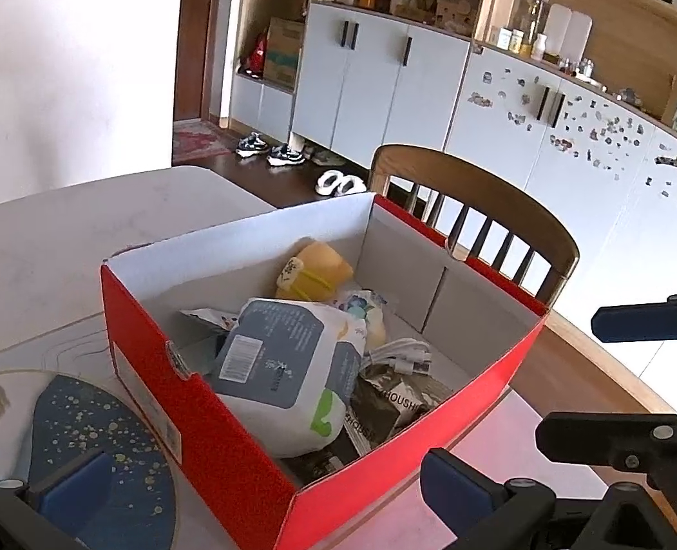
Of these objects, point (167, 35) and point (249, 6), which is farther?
point (249, 6)

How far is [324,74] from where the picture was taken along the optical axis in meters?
2.428

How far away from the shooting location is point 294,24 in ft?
8.071

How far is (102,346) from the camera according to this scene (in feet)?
1.227

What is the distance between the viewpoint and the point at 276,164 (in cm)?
270.5

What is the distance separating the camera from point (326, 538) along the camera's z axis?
27.9cm

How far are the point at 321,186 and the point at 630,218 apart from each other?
1.519m

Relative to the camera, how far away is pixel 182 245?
336 millimetres

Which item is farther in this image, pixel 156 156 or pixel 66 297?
pixel 156 156

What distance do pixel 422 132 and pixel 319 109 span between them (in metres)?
0.677

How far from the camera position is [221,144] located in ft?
9.435

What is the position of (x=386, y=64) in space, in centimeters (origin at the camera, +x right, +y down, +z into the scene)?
(25.4, -100.7, 214.9)

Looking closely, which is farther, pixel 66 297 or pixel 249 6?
pixel 249 6

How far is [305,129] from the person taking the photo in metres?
2.658

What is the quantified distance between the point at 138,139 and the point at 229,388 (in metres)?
1.238

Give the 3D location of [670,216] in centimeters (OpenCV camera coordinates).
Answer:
(122.3, -25.6, 145.4)

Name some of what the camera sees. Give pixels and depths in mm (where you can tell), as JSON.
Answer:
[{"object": "yellow plush toy", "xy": [314, 273], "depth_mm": 411}, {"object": "coiled white cable", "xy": [401, 357]}, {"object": "dark printed packet", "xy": [395, 405], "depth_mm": 333}, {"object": "red box", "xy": [208, 424], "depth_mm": 234}, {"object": "placemat", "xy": [98, 424], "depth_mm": 308}]

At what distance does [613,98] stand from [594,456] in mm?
1807
